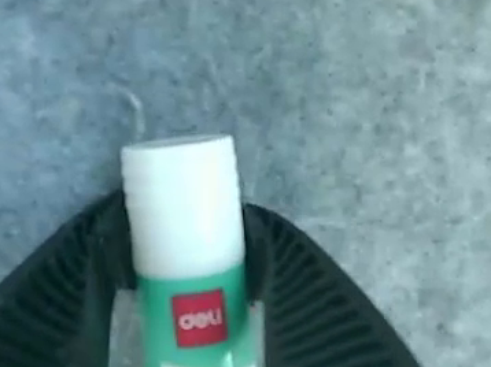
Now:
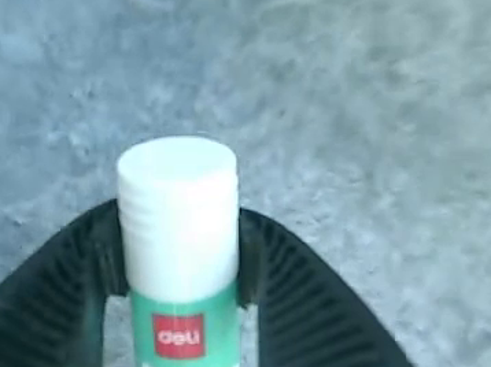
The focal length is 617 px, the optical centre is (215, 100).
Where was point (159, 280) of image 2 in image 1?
moved
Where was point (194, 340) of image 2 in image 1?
moved
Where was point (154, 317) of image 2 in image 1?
moved
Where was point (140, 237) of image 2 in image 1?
moved
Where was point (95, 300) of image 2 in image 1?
on the gripper
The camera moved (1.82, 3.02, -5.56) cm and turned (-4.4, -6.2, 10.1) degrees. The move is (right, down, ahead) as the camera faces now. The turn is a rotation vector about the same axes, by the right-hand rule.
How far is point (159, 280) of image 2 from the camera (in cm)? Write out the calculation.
In image 1: it moved, so can't triangulate
Depth ≈ 11.4 cm
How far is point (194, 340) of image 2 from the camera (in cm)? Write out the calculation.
In image 1: it moved, so can't triangulate
Depth ≈ 11.6 cm
